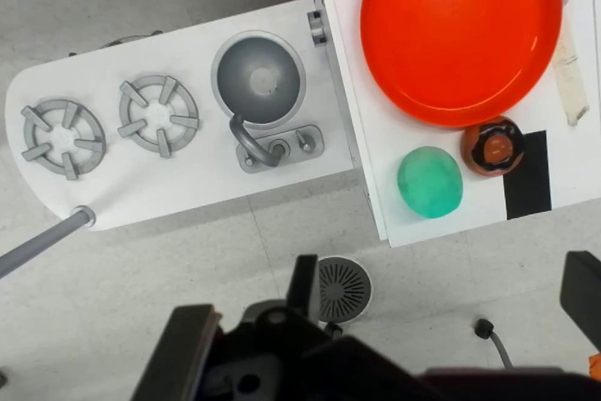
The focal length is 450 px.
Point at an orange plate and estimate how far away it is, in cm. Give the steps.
Pixel: (459, 53)
Edges: (368, 63), (548, 63)
Size in pixels = 548 − 368 = 180 px
Real size ≈ 16.9 cm
Depth = focal length × real size / size in pixels = 450 × 16.9 / 180 = 42.2 cm
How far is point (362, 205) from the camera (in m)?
1.320
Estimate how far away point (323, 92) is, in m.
0.794
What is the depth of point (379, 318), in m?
1.441
